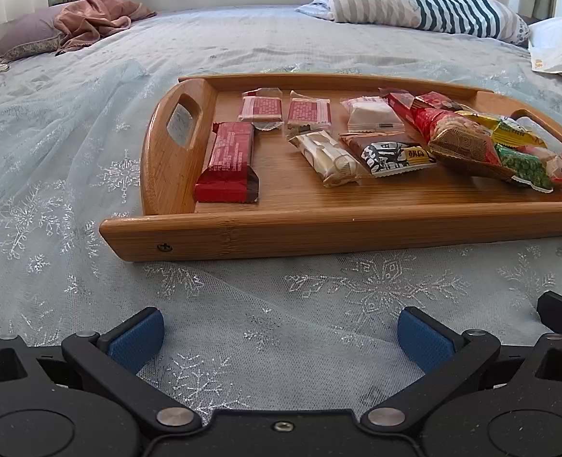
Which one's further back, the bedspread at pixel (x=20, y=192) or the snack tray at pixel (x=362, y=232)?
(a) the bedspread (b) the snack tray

(a) the bedspread

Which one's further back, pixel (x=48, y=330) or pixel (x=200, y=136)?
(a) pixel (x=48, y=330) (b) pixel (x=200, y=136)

(b) pixel (x=200, y=136)

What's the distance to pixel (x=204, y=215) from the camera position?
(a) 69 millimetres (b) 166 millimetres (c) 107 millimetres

(b) 166 millimetres

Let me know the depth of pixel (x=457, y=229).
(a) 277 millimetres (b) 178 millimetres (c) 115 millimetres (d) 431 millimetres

(b) 178 millimetres

